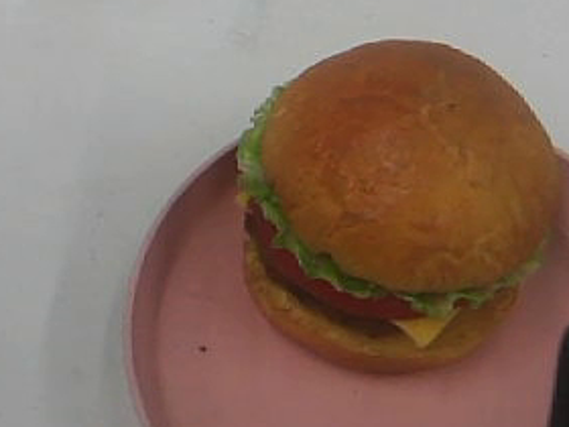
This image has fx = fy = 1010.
Between the burger @ (397, 198) and the spot at (230, 267), the one lying at greater depth is the spot at (230, 267).
